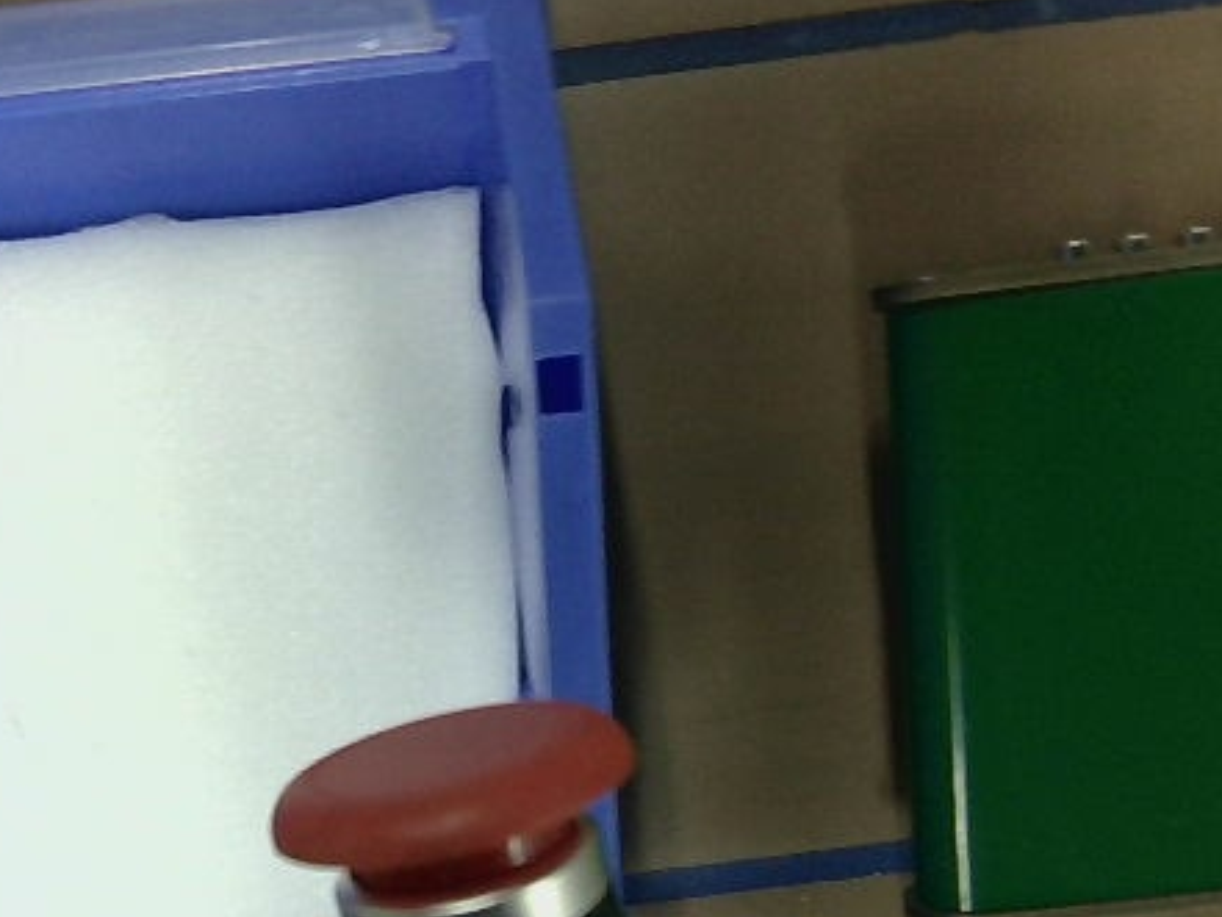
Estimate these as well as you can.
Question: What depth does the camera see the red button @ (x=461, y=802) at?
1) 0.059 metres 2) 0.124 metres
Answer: 2) 0.124 metres

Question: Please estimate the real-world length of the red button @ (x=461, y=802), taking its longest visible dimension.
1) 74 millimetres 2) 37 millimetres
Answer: 2) 37 millimetres

